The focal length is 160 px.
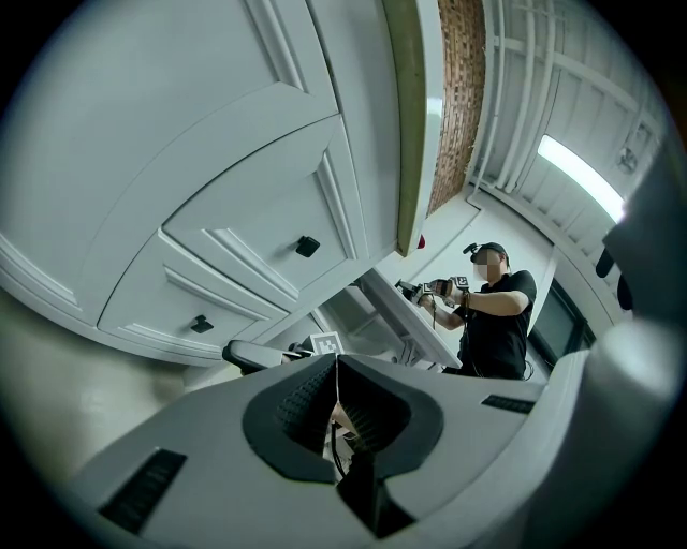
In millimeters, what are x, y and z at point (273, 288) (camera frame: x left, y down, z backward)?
(118, 28, -264)

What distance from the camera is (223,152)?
0.107m

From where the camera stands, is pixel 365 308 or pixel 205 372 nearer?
pixel 205 372

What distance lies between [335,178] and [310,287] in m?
0.215

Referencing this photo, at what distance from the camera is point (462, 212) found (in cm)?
145.6

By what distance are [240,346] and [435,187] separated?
1677 millimetres

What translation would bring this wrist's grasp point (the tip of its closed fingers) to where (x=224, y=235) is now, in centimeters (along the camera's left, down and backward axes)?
(14.2, -9.6, -5.0)

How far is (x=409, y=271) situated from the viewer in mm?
1297

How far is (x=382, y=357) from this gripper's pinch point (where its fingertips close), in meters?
0.632

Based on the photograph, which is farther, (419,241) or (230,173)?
(419,241)

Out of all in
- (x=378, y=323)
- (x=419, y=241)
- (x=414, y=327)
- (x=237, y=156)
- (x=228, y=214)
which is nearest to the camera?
(x=237, y=156)

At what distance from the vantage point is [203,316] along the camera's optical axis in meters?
0.216

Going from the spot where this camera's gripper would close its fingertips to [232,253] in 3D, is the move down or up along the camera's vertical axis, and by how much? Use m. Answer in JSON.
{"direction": "up", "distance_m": 0.077}

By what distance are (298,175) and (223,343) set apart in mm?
363

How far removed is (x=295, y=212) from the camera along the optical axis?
198mm

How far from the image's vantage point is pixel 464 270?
118.7 centimetres

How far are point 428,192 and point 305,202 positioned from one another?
23.1cm

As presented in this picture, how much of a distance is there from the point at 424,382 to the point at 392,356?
0.694 m

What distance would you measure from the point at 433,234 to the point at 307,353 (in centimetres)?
157.5

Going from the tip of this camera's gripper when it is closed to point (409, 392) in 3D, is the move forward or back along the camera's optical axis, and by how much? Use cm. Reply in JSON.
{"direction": "back", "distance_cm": 5.4}

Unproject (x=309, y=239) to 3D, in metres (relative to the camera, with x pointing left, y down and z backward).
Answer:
(0.046, -0.046, -0.223)

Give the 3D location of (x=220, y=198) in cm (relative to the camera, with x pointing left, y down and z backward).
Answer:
(12.2, -7.4, -13.3)

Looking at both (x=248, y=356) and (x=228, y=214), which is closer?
(x=228, y=214)

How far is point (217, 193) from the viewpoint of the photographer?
12.7 cm

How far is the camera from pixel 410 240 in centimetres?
36.6

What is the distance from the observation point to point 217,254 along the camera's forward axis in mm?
168

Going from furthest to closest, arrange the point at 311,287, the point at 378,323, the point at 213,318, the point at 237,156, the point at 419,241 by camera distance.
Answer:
the point at 378,323 > the point at 419,241 > the point at 311,287 > the point at 213,318 > the point at 237,156
